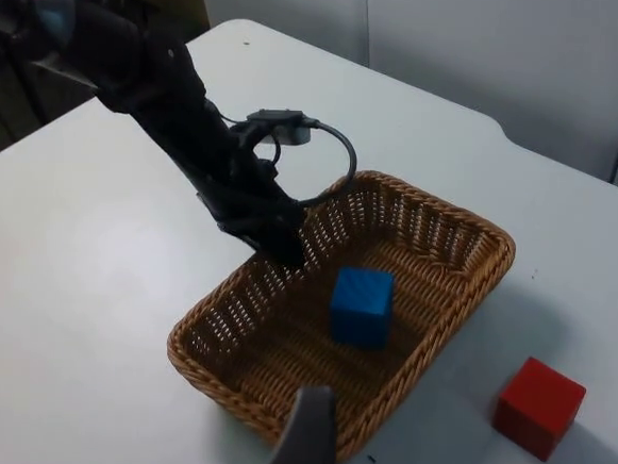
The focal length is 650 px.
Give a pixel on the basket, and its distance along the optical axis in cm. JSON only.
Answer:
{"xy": [472, 263], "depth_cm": 63.2}

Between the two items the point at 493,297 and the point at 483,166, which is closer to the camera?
the point at 493,297

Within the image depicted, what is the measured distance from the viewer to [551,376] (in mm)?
515

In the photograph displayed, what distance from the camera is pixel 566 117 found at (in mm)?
794

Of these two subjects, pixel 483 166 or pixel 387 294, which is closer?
pixel 387 294

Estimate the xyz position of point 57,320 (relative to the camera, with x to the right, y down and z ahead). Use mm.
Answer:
(-257, 91, 662)

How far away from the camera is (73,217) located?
77.1 centimetres

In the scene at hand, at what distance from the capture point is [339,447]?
1.530 ft

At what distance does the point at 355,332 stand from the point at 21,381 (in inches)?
12.63

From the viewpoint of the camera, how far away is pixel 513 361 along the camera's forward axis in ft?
1.916

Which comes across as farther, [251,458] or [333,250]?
[333,250]

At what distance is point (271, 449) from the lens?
542 millimetres

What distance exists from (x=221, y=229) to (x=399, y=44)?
50.3cm

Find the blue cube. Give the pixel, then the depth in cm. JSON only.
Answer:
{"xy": [363, 307], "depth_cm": 56.1}

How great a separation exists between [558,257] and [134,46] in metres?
0.456

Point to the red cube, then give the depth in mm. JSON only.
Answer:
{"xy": [538, 407], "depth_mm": 497}

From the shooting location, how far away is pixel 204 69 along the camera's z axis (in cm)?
98.0

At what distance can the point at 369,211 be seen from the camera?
69.1cm

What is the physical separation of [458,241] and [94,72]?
0.368 meters

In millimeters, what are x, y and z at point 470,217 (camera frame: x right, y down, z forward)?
(154, -14, 622)
